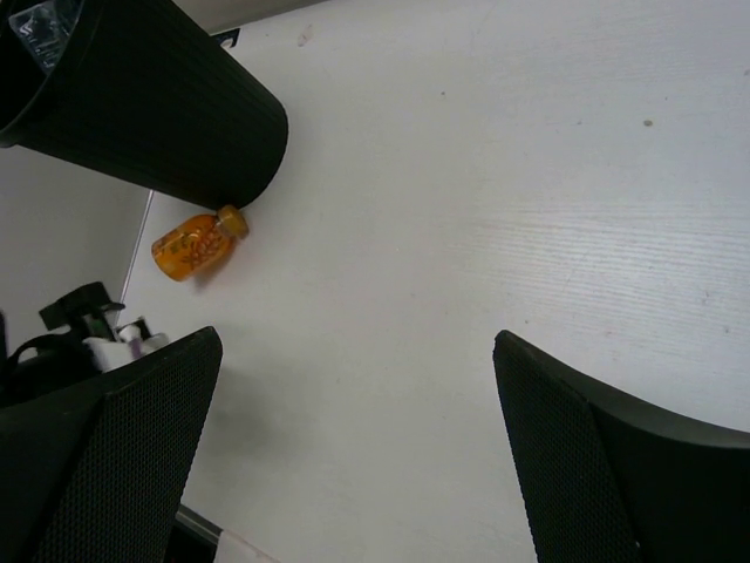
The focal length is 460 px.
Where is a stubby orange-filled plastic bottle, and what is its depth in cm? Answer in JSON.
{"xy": [204, 239], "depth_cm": 58.4}
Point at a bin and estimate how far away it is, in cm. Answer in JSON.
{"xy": [144, 104], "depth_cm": 44.2}
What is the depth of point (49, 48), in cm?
50.9
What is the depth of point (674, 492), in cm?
5.9
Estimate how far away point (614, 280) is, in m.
0.373
